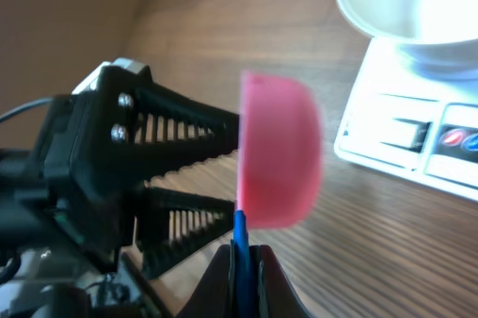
How far must you still advance to be level with the pink scoop? Tell me briefly. Answer: I'd say 3.1 cm.
what sideways move puts the gripper in line with the scale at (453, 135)? Tell me briefly. Answer: Close to 14.7 cm right.
If the gripper moves 7 cm in the direction it points, is it still short of the scale, or not? Answer: Yes
How much should the claw move across and up or down to aim at the pink scoop? Tell me briefly. Answer: 1.2 cm right and 1.7 cm up.
